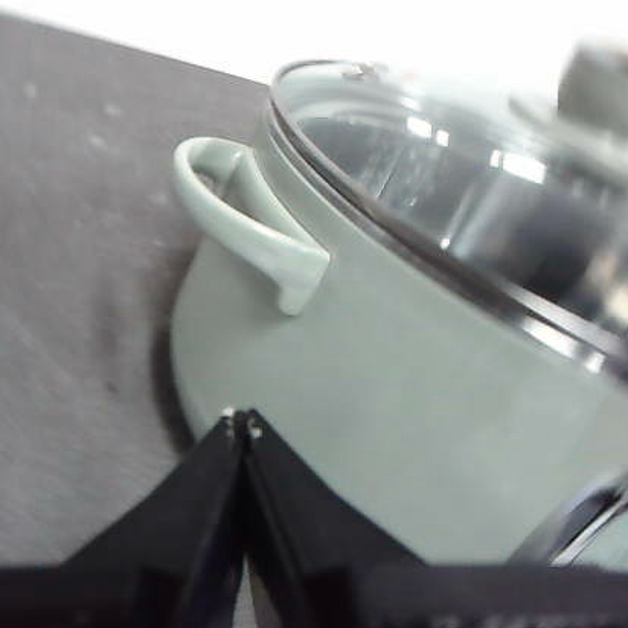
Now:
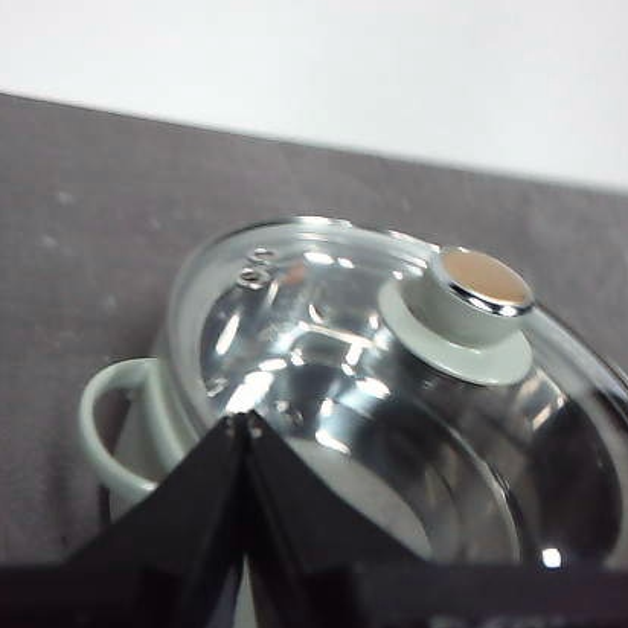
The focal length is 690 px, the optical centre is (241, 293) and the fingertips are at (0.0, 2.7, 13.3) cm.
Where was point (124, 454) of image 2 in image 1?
[189, 297]
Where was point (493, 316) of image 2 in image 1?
out of view
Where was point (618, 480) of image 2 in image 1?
out of view
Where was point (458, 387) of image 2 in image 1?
[613, 194]
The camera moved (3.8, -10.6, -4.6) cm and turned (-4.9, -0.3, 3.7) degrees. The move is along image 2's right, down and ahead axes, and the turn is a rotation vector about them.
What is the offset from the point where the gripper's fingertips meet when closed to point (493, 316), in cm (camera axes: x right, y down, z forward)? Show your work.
Match in image 1: out of view, so can't triangulate
Depth ≈ 27.4 cm
Right of the camera = (x - centre x) × depth / focal length = (493 - 241) × 27.4 / 690 = 10.0 cm
Down from the camera = (y - centre y) × depth / focal length = (316 - 293) × 27.4 / 690 = 0.9 cm
From the fingertips = (right, down, depth) - fingertips = (10.0, 0.9, 27.4) - (0.0, 2.7, 13.3) = (10.0, -1.8, 14.1) cm
If I closed now, would that point be between the fingertips? no
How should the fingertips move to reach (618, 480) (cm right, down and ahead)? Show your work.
Match in image 1: out of view, so can't triangulate
Depth ≈ 32.0 cm
Right of the camera ≈ 17.3 cm
Down from the camera ≈ 8.6 cm
From the fingertips = (right, down, depth) - fingertips = (17.3, 8.6, 32.0) - (0.0, 2.7, 13.3) = (17.3, 5.9, 18.7) cm
If I closed now, would that point be between the fingertips? no
